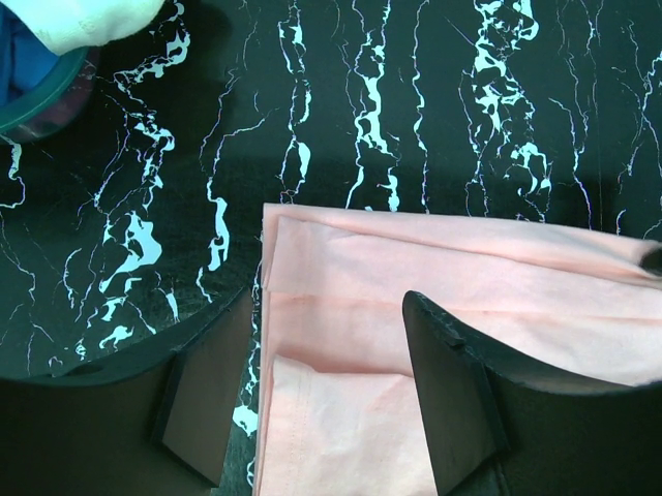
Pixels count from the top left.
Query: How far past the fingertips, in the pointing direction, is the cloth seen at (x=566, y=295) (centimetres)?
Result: 9.3 centimetres
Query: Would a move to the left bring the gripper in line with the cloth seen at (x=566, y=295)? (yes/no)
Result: no
